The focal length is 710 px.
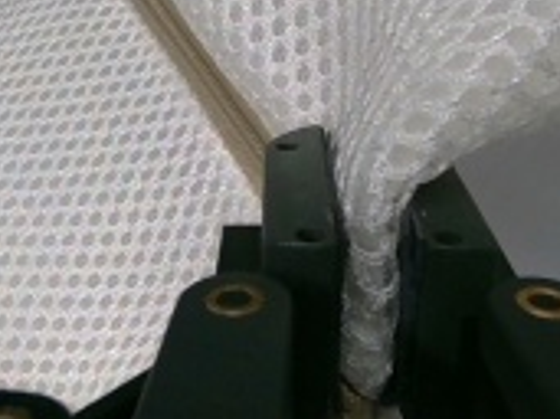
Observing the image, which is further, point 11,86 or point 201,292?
point 11,86

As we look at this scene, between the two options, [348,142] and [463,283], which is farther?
[348,142]

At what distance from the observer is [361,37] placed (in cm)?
9.9

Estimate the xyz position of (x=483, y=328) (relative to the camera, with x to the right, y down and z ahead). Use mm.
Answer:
(20, 12, 70)

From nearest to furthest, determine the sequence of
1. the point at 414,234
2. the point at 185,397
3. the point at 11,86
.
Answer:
the point at 185,397, the point at 414,234, the point at 11,86

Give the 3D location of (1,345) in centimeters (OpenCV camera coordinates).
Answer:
(-5.1, 2.5, 13.1)

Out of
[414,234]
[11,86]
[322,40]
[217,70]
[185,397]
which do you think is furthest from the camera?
[11,86]

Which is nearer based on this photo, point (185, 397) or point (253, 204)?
point (185, 397)

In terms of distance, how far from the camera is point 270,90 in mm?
113

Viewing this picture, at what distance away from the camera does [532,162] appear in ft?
0.558

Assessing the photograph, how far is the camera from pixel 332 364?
0.082m

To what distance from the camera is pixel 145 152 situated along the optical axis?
0.136m

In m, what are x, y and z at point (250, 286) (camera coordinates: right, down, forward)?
(-0.003, 0.008, 0.073)

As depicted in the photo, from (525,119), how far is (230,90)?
0.058 metres

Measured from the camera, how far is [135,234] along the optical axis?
0.129 m

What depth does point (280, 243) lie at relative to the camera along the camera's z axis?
0.255ft

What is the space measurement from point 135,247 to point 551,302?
0.078 meters

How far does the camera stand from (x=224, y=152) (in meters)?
0.127

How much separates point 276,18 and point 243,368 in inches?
2.64

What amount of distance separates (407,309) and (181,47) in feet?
0.269

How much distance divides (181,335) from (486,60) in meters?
0.047

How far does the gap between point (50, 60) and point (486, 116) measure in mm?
110

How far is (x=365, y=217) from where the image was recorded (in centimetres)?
8.8
